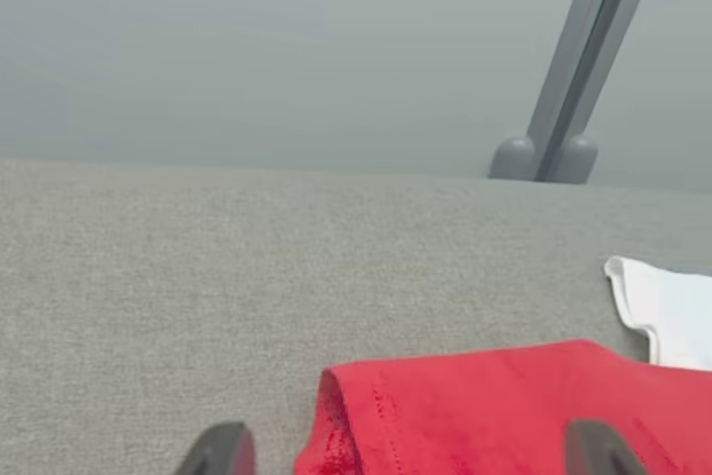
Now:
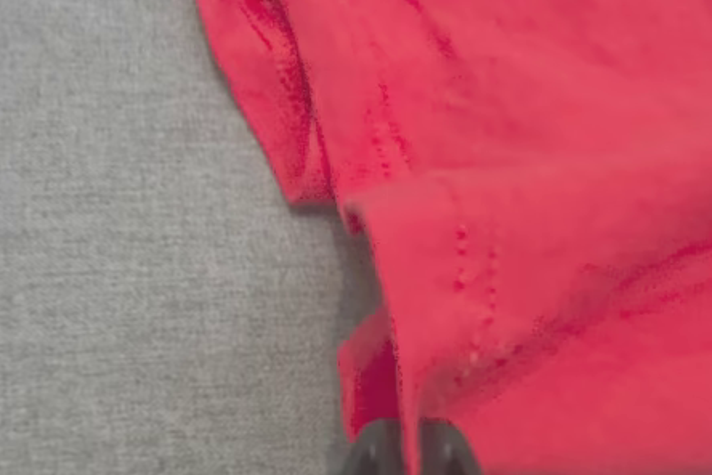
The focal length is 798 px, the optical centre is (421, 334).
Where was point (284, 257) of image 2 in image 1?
out of view
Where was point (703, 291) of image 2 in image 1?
out of view
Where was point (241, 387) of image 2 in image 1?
out of view
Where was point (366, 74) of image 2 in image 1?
out of view
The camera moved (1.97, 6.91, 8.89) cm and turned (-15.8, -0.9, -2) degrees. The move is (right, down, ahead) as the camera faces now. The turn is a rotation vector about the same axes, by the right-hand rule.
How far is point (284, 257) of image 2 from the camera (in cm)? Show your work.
Same point in image 1: out of view, so can't triangulate
Estimated depth ≈ 17.0 cm
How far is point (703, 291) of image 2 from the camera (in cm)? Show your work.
Same point in image 1: out of view, so can't triangulate
Estimated depth ≈ 17.6 cm
